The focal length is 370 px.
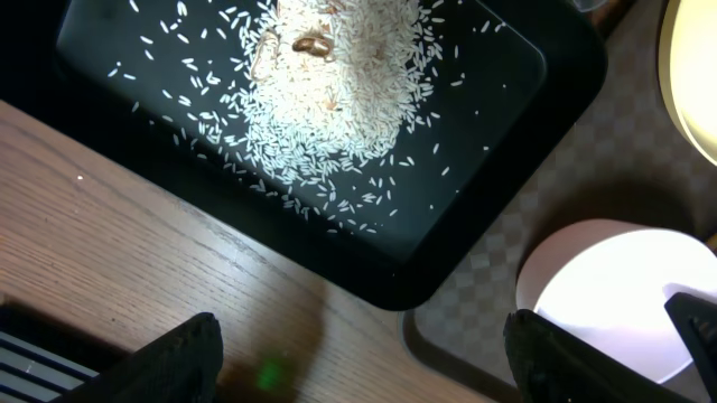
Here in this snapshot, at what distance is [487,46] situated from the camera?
0.209 metres

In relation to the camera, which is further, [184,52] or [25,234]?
[25,234]

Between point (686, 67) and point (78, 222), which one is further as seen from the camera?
point (78, 222)

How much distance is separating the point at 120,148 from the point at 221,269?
0.101 metres

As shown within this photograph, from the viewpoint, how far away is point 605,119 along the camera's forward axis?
0.224 m

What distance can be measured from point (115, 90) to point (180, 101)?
0.125ft

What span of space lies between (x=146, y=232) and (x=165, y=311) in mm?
64

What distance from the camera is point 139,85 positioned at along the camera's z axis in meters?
0.212

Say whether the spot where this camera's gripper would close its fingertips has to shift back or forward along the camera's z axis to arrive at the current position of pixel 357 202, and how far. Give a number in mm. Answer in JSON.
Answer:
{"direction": "forward", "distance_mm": 143}

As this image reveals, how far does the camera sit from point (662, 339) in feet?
0.771

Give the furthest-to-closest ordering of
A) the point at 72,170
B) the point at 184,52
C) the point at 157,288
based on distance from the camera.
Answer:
1. the point at 157,288
2. the point at 72,170
3. the point at 184,52

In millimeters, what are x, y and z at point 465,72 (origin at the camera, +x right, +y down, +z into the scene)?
(61, -77, 213)

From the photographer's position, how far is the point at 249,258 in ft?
0.831

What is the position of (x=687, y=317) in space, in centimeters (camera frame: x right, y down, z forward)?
(20.0, 7.1, 22.1)

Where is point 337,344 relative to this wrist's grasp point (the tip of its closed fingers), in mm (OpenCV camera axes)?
(-17, 76, 184)

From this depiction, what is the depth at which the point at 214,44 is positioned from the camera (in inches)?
8.08

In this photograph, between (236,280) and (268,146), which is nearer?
(268,146)

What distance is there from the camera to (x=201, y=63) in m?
0.208

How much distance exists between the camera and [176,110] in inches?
8.53

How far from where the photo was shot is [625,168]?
0.235 meters

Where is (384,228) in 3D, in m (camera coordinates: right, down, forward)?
(0.016, 0.018, 0.245)

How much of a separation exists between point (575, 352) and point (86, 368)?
12.77 inches

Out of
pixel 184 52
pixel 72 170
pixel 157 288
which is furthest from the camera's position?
pixel 157 288

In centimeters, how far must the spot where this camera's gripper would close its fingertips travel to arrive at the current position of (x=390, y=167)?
14.9

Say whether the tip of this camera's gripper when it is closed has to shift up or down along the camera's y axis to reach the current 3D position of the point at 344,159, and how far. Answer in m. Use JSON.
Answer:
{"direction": "up", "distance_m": 0.061}

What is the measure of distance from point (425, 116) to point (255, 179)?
0.370ft

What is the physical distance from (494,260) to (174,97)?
0.762 feet
